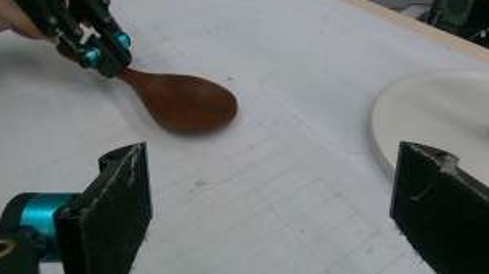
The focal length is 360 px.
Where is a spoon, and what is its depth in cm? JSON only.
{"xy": [189, 105], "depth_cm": 32.5}
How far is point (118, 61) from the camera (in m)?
0.347
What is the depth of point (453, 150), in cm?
27.2
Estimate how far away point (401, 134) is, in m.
0.288
